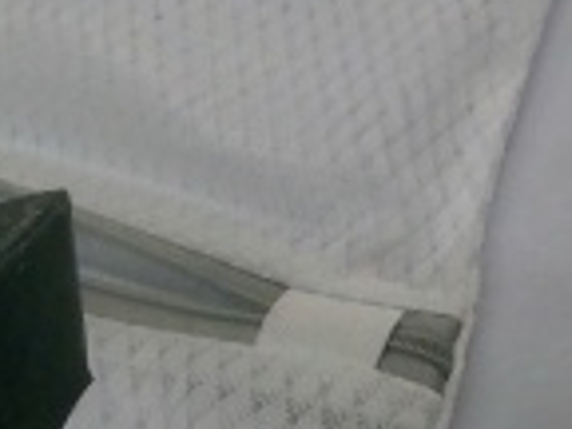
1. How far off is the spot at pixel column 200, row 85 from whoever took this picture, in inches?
8.6 inches.
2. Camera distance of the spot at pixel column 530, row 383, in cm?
Roughly 15.7 centimetres from the viewpoint.
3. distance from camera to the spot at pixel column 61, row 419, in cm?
About 9.7 centimetres.
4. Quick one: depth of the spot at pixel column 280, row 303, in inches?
The spot at pixel column 280, row 303 sits about 6.7 inches away.
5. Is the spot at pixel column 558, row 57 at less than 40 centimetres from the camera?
yes
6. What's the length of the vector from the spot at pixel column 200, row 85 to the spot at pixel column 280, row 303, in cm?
Looks like 7.3 centimetres.
